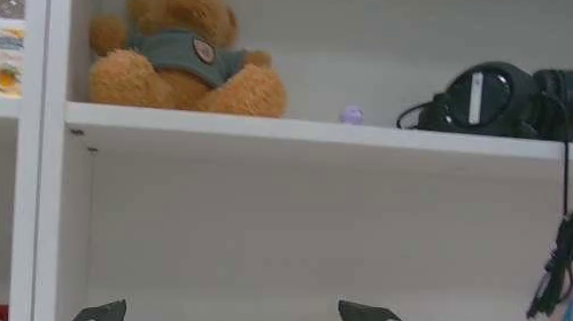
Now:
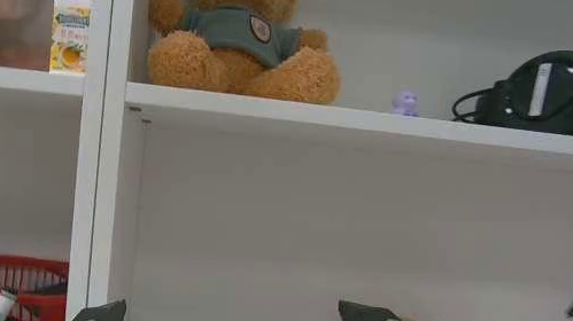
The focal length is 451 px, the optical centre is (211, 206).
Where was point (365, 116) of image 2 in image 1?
[314, 127]
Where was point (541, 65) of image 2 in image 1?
[474, 76]
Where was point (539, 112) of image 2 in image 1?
[477, 120]
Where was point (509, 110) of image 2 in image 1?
[449, 119]
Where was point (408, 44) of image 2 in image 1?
[349, 65]
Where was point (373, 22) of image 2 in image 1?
[314, 45]
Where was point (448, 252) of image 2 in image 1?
[407, 266]
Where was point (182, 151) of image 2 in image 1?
[132, 180]
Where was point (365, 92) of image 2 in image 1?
[312, 112]
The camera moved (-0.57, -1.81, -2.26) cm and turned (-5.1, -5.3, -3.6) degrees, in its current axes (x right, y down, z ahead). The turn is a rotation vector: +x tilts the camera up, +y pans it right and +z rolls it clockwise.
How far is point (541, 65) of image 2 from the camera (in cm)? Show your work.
Same point in image 1: (474, 76)
Lens distortion: small
Without the rotation = (474, 76) rotated by (5.1, 5.3, 3.6) degrees = (552, 41)
Parallax in y = 41 − 65 = -24 px
Pixels from centre = 41 − 206 = -165 px
Depth = (focal length × move down − pixels from centre × move ahead) / parallax = (451 × (-1.81) − (-165) × (-2.26)) / (-24) = (-816.31 − 372.9) / (-24) = -1189.21 / (-24) = 49.6 cm
